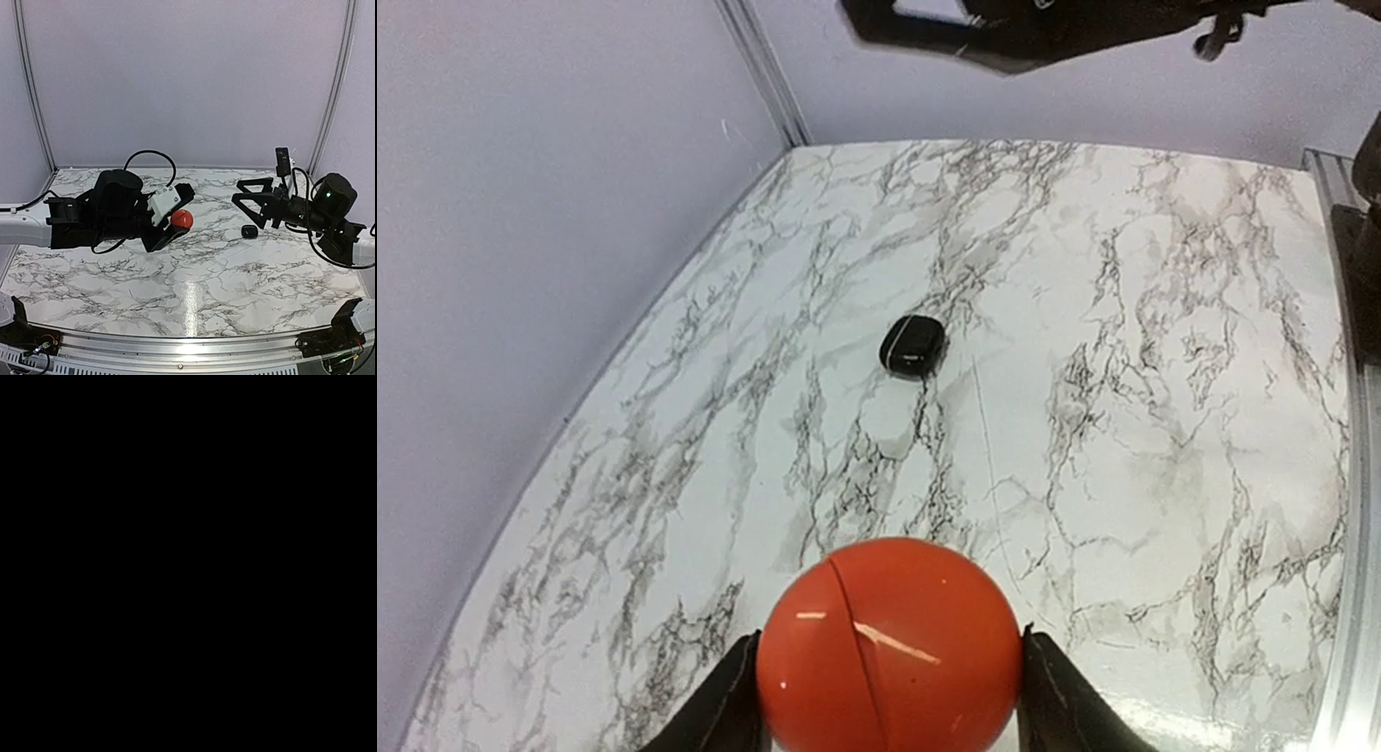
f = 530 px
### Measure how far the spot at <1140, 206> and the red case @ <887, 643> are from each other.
approximately 49.6 centimeters

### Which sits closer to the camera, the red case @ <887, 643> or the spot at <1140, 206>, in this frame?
the red case @ <887, 643>

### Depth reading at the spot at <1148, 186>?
approximately 46.5 centimeters

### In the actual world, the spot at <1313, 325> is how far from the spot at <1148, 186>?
approximately 22.0 centimeters

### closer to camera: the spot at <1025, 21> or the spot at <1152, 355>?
the spot at <1025, 21>

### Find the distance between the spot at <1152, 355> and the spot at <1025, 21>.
approximately 27.9 centimeters

